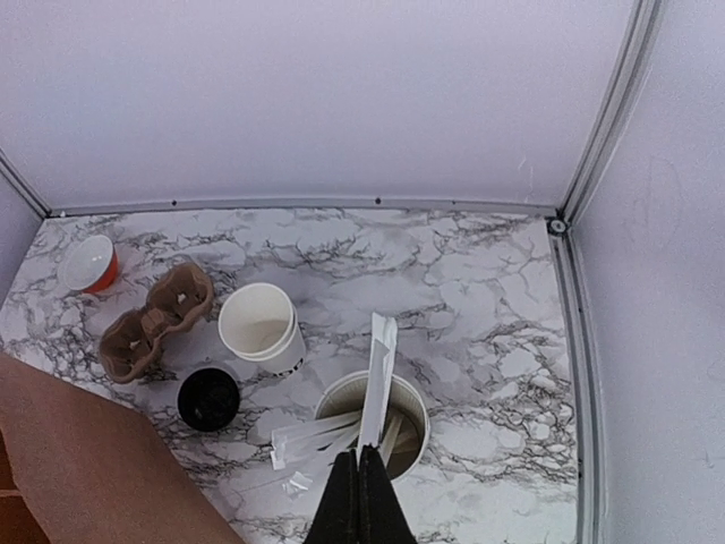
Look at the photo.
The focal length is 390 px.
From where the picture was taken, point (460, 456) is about 0.430 m away.
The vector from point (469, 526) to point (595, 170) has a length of 0.535 m.
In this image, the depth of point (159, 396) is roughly 0.507 m.
